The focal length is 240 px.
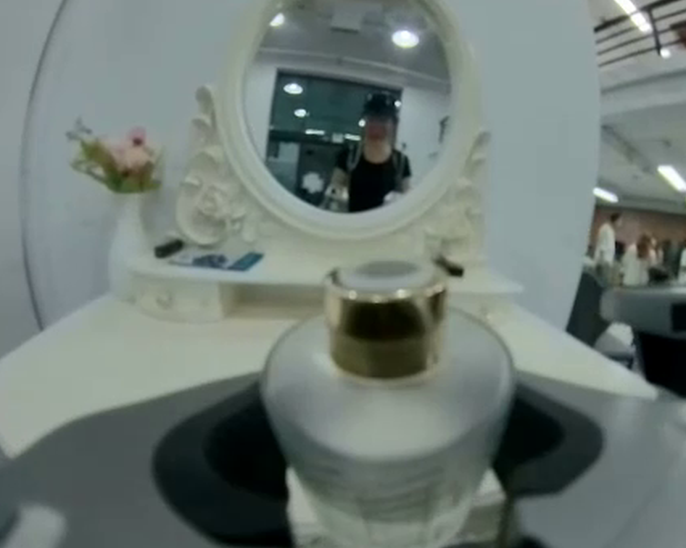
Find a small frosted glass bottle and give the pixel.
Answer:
(385, 416)

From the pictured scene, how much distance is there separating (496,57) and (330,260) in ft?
2.193

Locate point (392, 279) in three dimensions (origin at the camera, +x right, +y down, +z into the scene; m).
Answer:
(0.014, 0.002, 0.071)

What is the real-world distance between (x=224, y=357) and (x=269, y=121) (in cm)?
43.0

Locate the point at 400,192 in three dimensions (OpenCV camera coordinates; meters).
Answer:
(0.116, -0.169, 0.474)

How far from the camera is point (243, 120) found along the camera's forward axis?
1.334 ft

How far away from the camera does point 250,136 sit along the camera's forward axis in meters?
0.422

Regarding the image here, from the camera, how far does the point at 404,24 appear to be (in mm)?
370

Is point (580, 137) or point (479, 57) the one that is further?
point (580, 137)

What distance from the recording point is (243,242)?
1.542 ft

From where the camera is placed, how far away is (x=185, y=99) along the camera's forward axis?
0.383 m

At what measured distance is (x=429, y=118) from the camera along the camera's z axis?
1.449ft

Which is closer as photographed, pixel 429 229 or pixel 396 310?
pixel 396 310

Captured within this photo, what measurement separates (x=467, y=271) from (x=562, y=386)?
475 mm

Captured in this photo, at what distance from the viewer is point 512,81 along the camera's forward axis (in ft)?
1.383

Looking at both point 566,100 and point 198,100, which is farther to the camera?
point 566,100

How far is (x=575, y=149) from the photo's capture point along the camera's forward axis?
1.629ft

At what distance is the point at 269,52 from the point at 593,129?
3.384 feet
